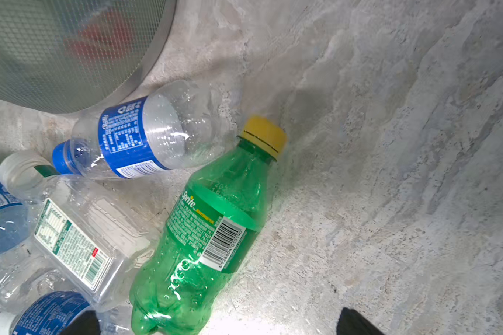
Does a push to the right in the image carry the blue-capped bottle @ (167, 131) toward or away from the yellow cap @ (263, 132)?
toward
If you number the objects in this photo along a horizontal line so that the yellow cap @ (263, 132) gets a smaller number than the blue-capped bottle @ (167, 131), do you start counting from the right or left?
right
